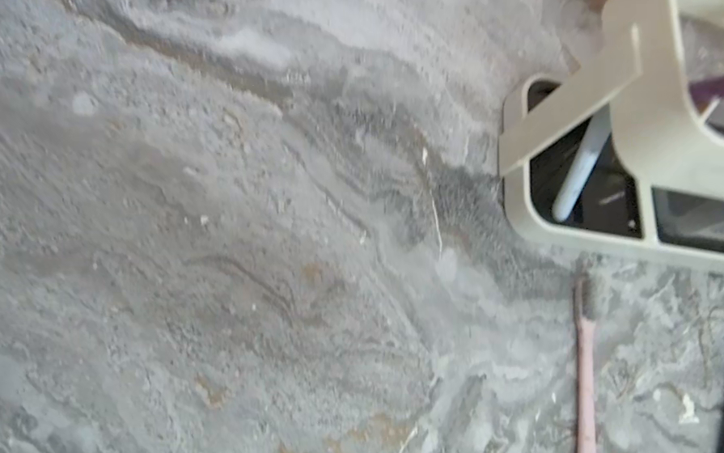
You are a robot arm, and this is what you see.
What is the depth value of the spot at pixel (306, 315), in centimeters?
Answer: About 23.6 cm.
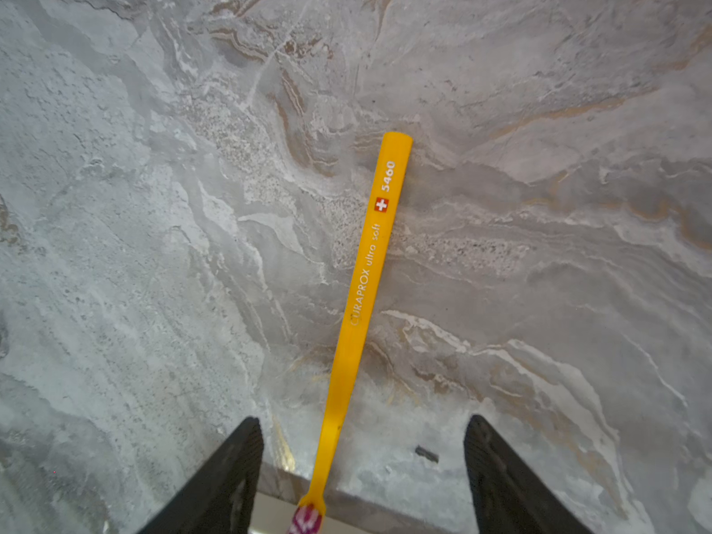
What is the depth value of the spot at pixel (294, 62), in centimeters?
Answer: About 14.7 cm.
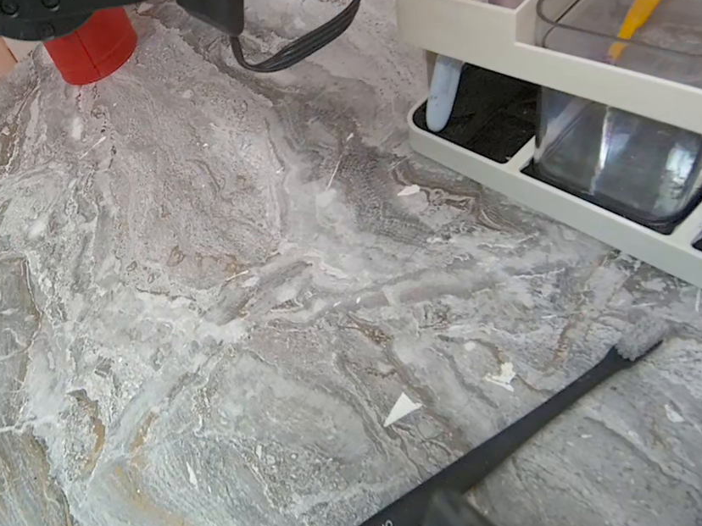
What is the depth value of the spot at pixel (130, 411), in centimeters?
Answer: About 33.0 cm.
